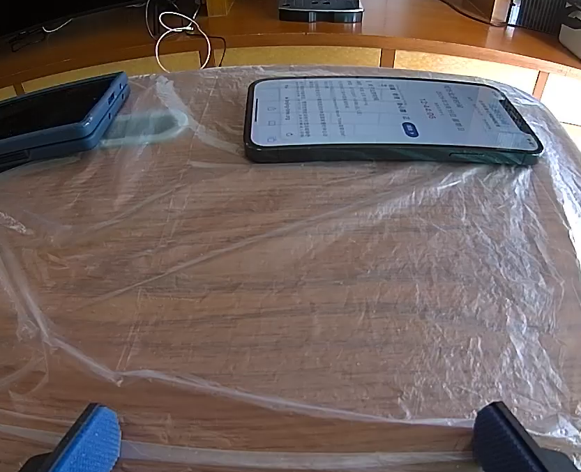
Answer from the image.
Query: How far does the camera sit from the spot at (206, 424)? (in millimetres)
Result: It's roughly 106 millimetres from the lens.
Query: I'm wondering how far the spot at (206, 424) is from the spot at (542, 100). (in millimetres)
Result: Best guess: 1346 millimetres.
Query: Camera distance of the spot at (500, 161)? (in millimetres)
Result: The camera is 182 millimetres from the spot at (500, 161).
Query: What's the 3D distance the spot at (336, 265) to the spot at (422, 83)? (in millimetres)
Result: Best guess: 137 millimetres.
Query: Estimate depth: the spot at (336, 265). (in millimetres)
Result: It's 142 millimetres away.
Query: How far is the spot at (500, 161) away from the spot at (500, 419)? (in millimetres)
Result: Just about 132 millimetres.
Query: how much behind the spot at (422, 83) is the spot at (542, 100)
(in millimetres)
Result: My estimate is 875 millimetres.
